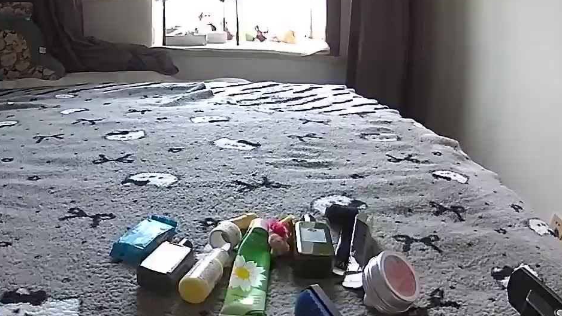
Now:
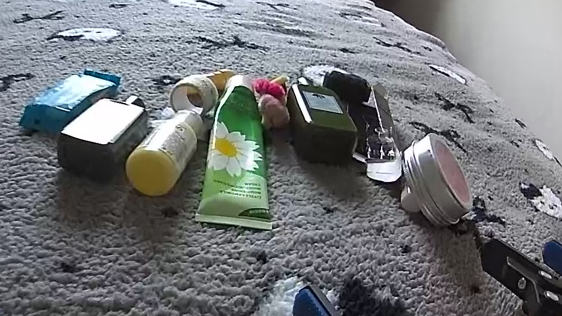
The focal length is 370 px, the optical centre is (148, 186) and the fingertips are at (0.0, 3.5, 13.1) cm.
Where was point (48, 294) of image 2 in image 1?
out of view
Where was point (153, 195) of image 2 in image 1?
[194, 303]
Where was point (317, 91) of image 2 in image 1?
[313, 226]
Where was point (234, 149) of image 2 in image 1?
[247, 273]
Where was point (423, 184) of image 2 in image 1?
[372, 288]
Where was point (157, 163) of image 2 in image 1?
[196, 285]
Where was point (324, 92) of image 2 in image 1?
[318, 225]
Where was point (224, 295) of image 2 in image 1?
out of view
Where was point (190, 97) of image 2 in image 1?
[223, 236]
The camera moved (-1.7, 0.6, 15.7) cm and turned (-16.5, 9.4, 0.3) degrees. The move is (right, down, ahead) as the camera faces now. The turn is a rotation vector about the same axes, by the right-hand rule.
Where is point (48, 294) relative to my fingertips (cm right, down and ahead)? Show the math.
Same point in image 1: out of view, so can't triangulate
Depth by eye ≈ 17.1 cm
Right of the camera ≈ -4.9 cm
Down from the camera ≈ 5.3 cm
Offset = (right, down, depth) - fingertips = (-4.9, 5.3, 17.1) - (0.0, 3.5, 13.1) = (-4.9, 1.8, 4.0) cm
Between the fingers? no
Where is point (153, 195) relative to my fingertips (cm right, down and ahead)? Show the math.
Same point in image 1: (194, 303)
Lens distortion: too large to triangulate
Depth by eye ≈ 22.2 cm
Right of the camera = (x - centre x) × depth / focal length = (153 - 148) × 22.2 / 370 = 0.3 cm
Down from the camera = (y - centre y) × depth / focal length = (195 - 186) × 22.2 / 370 = 0.5 cm
Offset = (right, down, depth) - fingertips = (0.3, 0.5, 22.2) - (0.0, 3.5, 13.1) = (0.3, -3.0, 9.1) cm
Between the fingers? no
